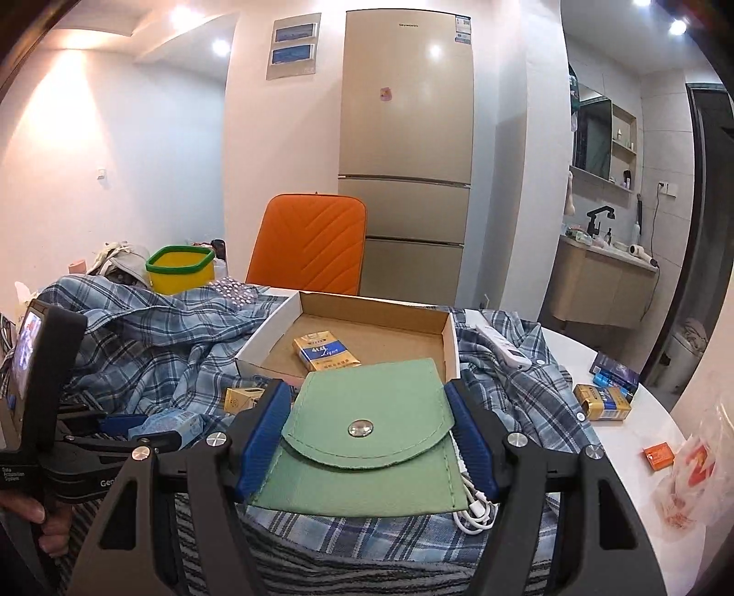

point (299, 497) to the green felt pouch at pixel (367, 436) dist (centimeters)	3.3
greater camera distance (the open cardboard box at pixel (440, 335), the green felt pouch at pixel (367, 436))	open cardboard box
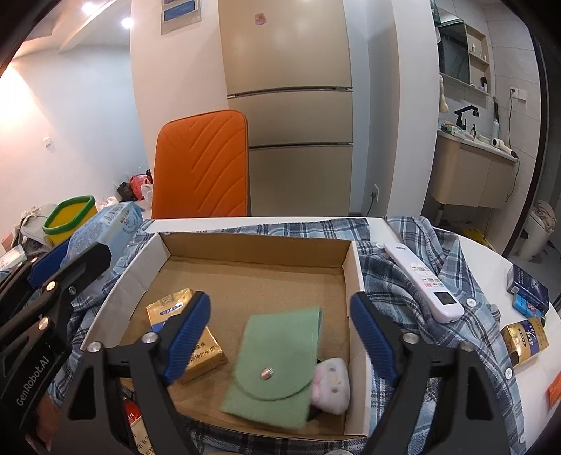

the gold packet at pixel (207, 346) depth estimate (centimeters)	15.3
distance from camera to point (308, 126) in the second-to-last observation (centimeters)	136.3
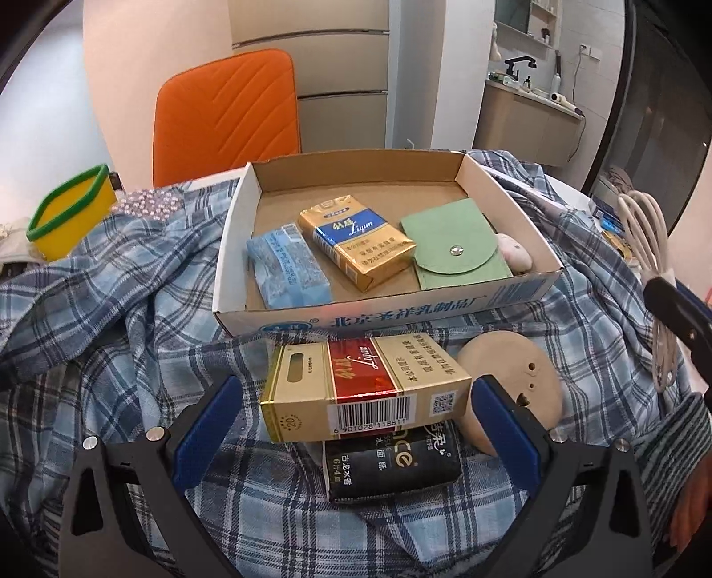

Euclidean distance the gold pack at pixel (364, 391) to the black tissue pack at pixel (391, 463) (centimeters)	4.2
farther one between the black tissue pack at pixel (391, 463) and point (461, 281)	point (461, 281)
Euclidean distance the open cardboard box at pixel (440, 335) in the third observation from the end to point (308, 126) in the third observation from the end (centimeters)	152.2
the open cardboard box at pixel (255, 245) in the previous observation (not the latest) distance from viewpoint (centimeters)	23.7
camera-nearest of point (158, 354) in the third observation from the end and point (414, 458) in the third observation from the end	point (414, 458) in the third observation from the end
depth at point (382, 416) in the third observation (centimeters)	10.2
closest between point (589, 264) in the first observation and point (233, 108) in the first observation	point (589, 264) in the first observation
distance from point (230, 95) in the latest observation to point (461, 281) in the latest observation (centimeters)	53.3
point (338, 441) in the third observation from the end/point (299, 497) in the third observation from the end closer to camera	point (299, 497) in the third observation from the end
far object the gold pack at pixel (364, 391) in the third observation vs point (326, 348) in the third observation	point (326, 348) in the third observation
